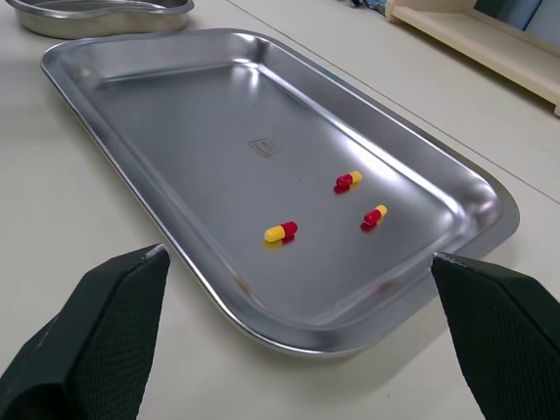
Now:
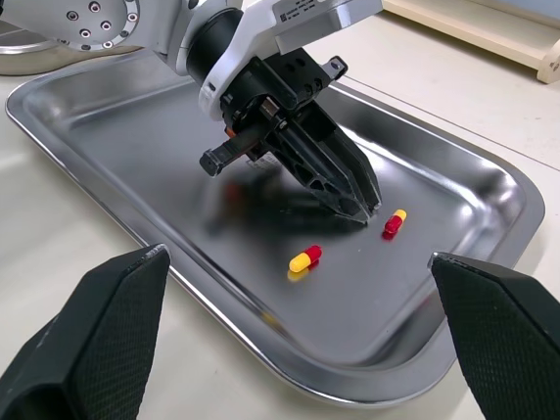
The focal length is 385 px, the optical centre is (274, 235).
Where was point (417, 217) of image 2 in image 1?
[397, 215]
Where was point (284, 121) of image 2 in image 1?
moved
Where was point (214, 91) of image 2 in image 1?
moved
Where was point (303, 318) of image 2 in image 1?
[268, 282]
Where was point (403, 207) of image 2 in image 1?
[385, 203]
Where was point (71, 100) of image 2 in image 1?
[104, 64]
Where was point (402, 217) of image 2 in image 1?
[382, 213]
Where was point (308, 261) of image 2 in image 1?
[283, 234]
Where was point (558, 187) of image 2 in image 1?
[545, 213]
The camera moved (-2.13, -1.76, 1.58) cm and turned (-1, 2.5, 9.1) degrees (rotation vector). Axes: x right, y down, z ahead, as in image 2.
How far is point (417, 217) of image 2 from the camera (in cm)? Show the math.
Match in image 1: (397, 215)
Lens distortion: small
Corrected for the turn = (397, 215) rotated by (1, -2.5, -9.1) degrees = (374, 191)
Shift in x = 374 - 417 = -43 px
Pixels from centre = 374 - 274 = 100 px
Depth = (focal length * move right - pixels from centre * move ahead) / shift = (385 * (-2.13) - 100 * 1.58) / (-43) = (-820.05 - 158) / (-43) = -978.05 / (-43) = 22.7 cm
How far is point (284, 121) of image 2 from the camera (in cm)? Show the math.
Match in image 1: it moved, so can't triangulate
Depth ~ 20.9 cm
